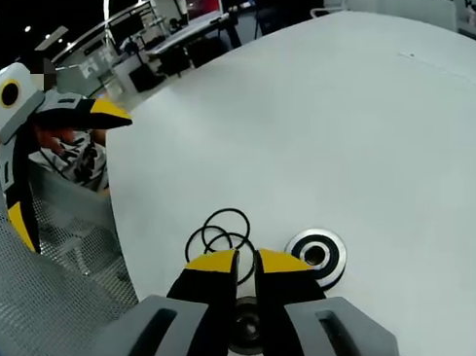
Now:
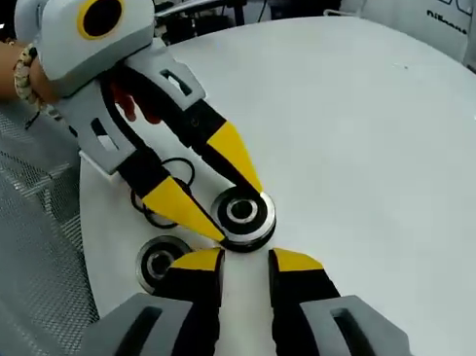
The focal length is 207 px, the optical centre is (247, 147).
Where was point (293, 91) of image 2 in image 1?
[314, 110]
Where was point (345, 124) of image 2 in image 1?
[374, 134]
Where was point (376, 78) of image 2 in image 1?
[386, 74]
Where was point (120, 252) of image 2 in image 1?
hidden
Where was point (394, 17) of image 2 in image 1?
[378, 1]
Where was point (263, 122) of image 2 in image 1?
[294, 150]
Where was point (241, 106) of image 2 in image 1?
[267, 137]
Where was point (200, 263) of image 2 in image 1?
on the gripper
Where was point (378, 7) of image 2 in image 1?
out of view
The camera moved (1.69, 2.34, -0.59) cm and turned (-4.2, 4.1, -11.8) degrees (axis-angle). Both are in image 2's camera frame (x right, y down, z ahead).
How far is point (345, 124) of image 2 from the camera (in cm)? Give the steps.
Match in image 1: (374, 134)
Lens distortion: too large to triangulate
Depth by eye ≈ 20.5 cm
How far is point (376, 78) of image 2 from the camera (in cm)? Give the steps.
Match in image 1: (386, 74)
Lens distortion: too large to triangulate
Depth by eye ≈ 28.1 cm
